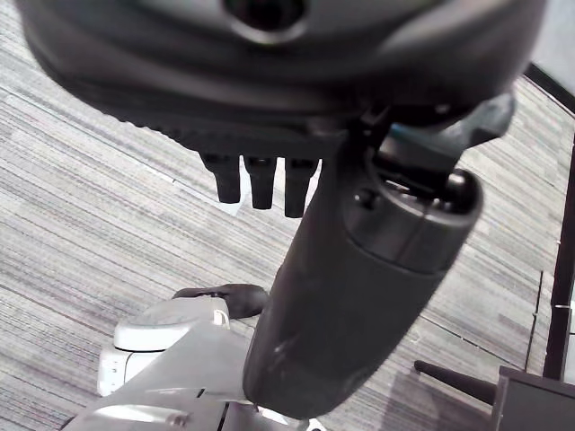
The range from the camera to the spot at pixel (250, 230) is 65 cm.
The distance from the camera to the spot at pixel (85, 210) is 56 cm.
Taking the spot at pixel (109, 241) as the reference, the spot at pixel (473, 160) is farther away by 32 cm.
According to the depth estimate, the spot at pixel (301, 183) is 13 cm from the camera.
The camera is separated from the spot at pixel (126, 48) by 4 cm.
